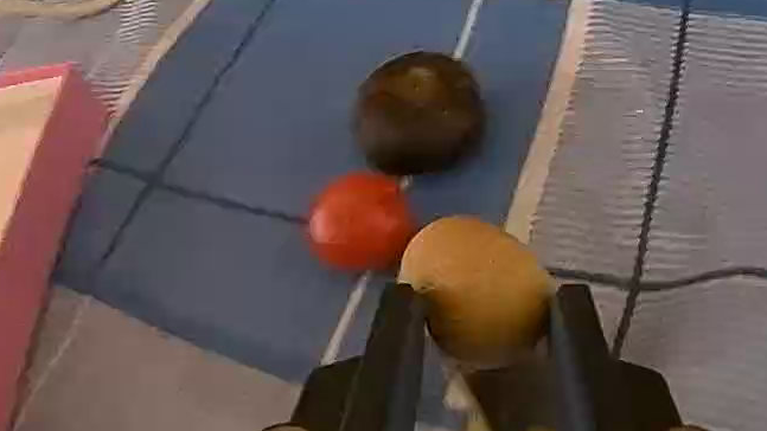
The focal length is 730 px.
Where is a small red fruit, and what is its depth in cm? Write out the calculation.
Location: (360, 222)
Opposite edges: (335, 269), (386, 175)
Size in the image = sqrt((386 - 335)^2 + (269 - 175)^2) = 107 px
True size: about 3.1 cm
Distance from the camera = focal length * true size / size in the image = 730 * 3.1 / 107 = 21.1 cm
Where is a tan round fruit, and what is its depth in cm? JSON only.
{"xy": [479, 283], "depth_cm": 12.1}
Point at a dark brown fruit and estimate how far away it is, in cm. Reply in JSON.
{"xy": [420, 111], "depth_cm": 22.2}
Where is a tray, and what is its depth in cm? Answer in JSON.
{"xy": [20, 233], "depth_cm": 21.6}
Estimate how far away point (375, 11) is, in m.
0.284
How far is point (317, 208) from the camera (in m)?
0.207
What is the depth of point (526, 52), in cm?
25.3
